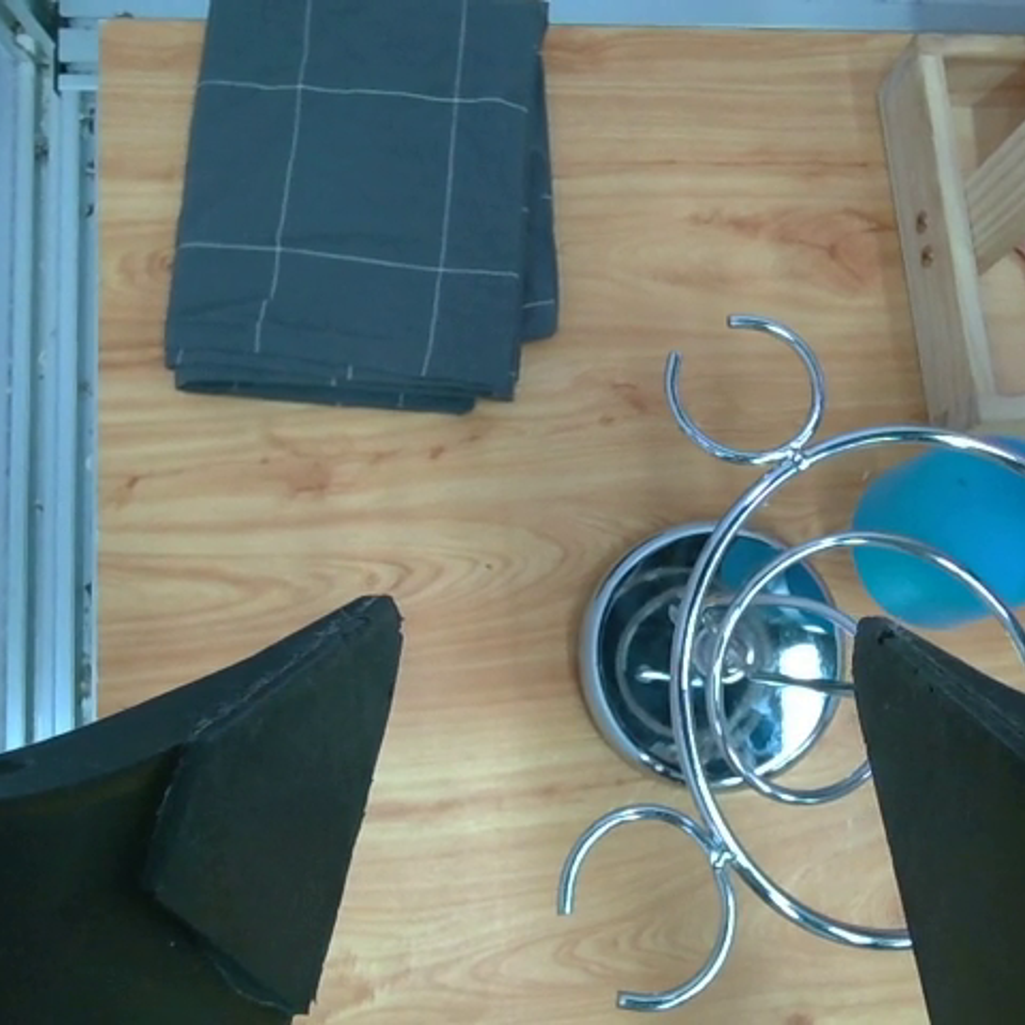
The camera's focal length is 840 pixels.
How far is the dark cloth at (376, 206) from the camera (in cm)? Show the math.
Real size ≈ 19.8 cm
Edges: (184, 206), (552, 206)
Size in pixels = 552 − 184 = 368 px
Depth = focal length × real size ÷ size in pixels = 840 × 19.8 ÷ 368 = 45.2 cm
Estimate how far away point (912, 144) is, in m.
0.496
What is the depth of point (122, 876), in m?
0.070
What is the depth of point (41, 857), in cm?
6.1
